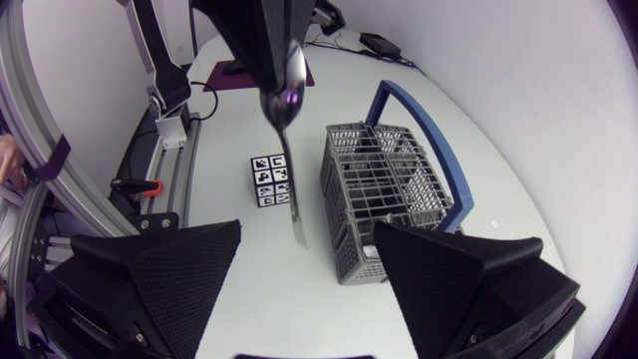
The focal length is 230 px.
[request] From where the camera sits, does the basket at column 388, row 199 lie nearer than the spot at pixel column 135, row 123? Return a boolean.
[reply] True
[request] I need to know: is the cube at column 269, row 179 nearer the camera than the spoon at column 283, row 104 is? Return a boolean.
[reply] False
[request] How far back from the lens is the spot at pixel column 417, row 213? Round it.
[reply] The estimated depth of the spot at pixel column 417, row 213 from the camera is 25 centimetres.
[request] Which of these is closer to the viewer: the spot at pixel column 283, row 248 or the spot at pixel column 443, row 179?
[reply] Comparing the spot at pixel column 283, row 248 with the spot at pixel column 443, row 179, the nearer to the camera is the spot at pixel column 283, row 248.
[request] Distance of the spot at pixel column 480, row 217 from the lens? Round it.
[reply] Along the camera's viewing axis, the spot at pixel column 480, row 217 is 39 centimetres out.
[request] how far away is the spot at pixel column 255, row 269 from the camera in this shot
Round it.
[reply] The image puts the spot at pixel column 255, row 269 at a depth of 30 centimetres.
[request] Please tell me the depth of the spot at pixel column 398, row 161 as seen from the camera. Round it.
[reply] The estimated depth of the spot at pixel column 398, row 161 from the camera is 31 centimetres.
